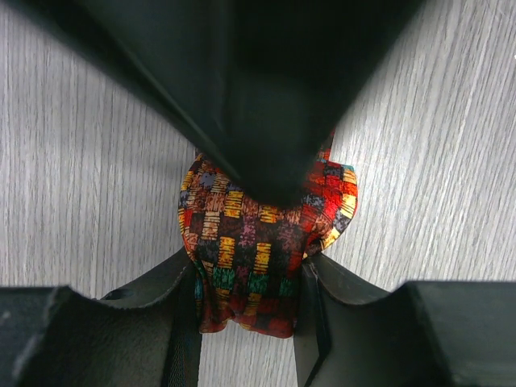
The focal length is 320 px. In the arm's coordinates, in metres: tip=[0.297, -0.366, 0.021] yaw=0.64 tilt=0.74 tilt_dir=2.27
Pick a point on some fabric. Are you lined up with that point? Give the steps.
Fabric: pixel (247, 246)
Where the gripper would land, going straight down: (251, 234)
Error right in the picture ≈ 0.002 m
Error up in the picture ≈ 0.010 m (measured parallel to the ground, though from here the point appears below the landing spot)
Picture right, in the arm's axes = (cos(yaw), sin(yaw)) = (cos(0.64), sin(0.64)) = (0.802, 0.597)
Picture up, in the arm's axes = (-sin(yaw), cos(yaw)) = (-0.597, 0.802)
Move = error right × picture right + error up × picture up = 0.002 × (0.802, 0.597) + 0.010 × (-0.597, 0.802) = (-0.004, 0.009) m
New position = tip + move = (0.297, -0.366) + (-0.004, 0.009) = (0.293, -0.357) m
Length of the move = √((-0.004)² + 0.009²) = 0.010 m
Lined up (within 0.02 m)? 0.010 < 0.02, so yes
